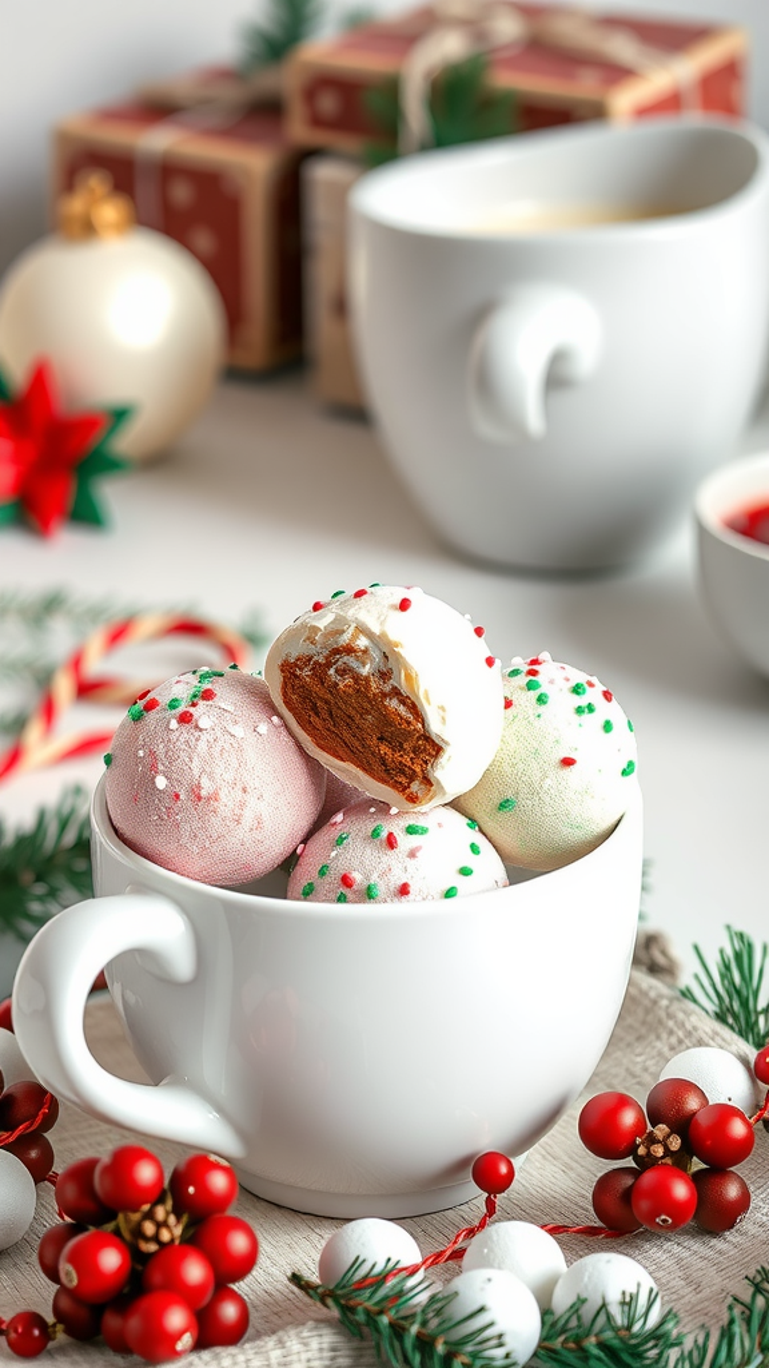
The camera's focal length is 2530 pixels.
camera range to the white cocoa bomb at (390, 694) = 50.5 centimeters
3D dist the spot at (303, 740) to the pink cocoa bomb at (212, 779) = 2.1 centimeters
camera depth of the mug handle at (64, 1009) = 48.9 centimeters
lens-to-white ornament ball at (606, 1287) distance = 48.7 centimeters
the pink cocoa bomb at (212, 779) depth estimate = 50.8 centimeters
